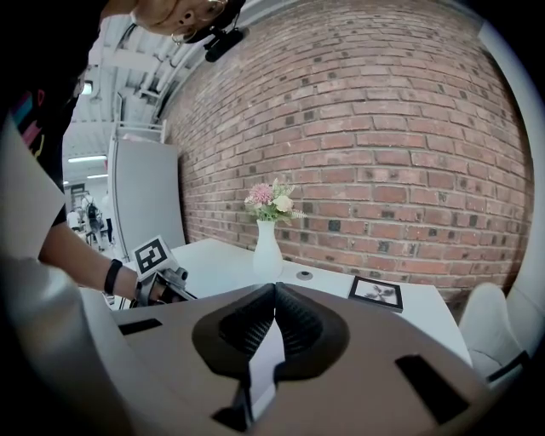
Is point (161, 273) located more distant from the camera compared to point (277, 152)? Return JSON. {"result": false}
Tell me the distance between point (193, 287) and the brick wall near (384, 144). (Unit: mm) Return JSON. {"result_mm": 798}
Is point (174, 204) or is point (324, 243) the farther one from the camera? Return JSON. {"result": "point (174, 204)"}
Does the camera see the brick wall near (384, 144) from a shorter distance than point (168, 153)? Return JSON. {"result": true}
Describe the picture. A gripper's dark jaws point toward a white table with a vase of flowers and a framed picture by a brick wall, while a person at the left holds a device with a black-and-white marker.
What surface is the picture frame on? It is on a white table.
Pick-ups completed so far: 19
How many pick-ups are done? 19 pick-ups
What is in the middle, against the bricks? It is a white vase holding pink and white flowers.
